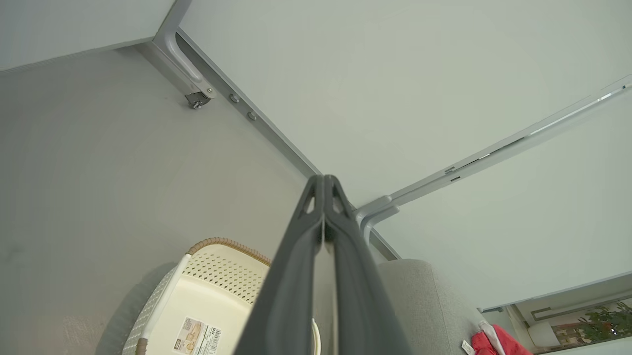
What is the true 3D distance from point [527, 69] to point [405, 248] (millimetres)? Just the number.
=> 843
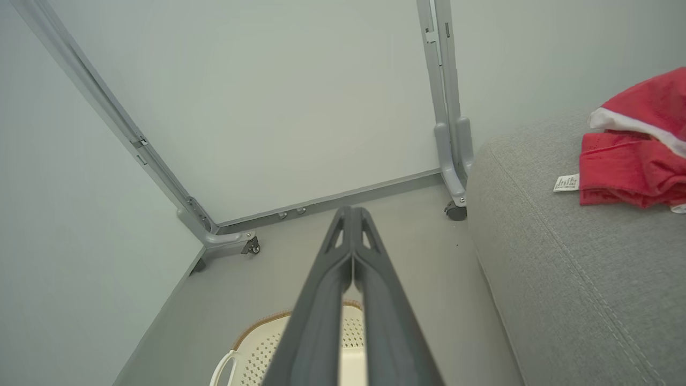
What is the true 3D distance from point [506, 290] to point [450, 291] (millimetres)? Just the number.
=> 268
